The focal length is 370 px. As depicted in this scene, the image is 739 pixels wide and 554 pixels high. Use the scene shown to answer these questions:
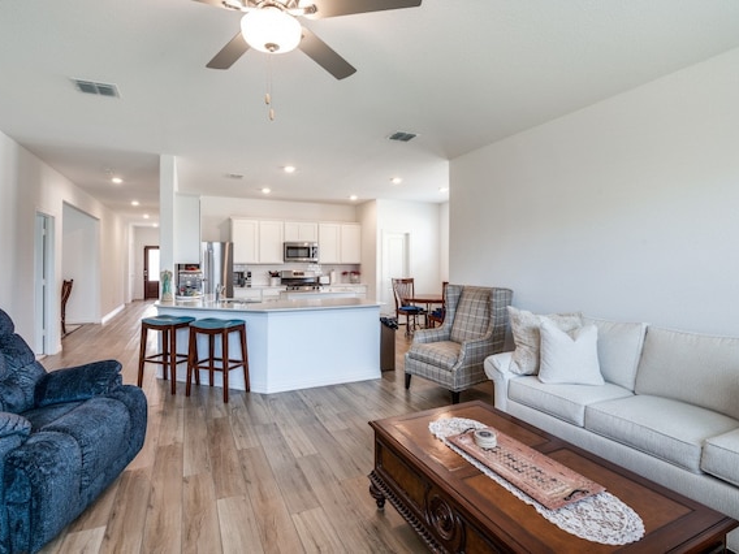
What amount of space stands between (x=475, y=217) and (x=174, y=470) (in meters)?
3.85

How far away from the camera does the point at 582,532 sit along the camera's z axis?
1.21 m

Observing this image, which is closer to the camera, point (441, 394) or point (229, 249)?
point (441, 394)

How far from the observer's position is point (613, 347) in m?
2.73

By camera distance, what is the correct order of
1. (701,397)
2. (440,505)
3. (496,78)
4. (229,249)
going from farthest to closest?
(229,249) > (496,78) > (701,397) > (440,505)

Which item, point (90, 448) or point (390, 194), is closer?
point (90, 448)

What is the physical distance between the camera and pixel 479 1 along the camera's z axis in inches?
78.1

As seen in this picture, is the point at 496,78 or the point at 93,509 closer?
the point at 93,509

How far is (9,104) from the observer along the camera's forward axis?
3061 mm

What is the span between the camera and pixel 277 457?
2.51m

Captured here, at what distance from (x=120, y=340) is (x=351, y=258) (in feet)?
14.8

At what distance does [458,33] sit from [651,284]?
7.57 feet

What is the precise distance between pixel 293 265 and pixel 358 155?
3.64 metres

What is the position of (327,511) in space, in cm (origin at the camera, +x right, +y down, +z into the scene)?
(-23, 124, 197)

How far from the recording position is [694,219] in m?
2.72

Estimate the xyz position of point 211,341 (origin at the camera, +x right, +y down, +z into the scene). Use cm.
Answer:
(-159, 65, 370)

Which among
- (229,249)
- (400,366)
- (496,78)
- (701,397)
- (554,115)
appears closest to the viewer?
(701,397)

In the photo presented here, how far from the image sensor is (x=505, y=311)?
3.82 meters

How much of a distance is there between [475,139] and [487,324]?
6.51 feet

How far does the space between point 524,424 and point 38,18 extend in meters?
3.47

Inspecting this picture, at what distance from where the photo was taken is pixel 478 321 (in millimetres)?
3864

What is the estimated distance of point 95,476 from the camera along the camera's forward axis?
1.83m

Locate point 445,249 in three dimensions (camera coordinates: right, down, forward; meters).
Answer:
(1.63, -0.61, 8.15)
